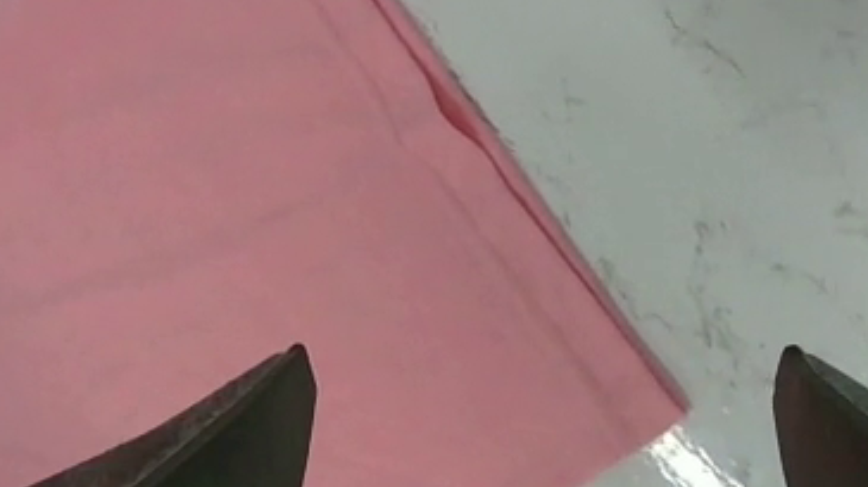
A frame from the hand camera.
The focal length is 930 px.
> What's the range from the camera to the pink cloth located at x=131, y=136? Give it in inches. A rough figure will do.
14 in
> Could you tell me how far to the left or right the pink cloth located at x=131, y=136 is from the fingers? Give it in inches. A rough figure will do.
6 in left
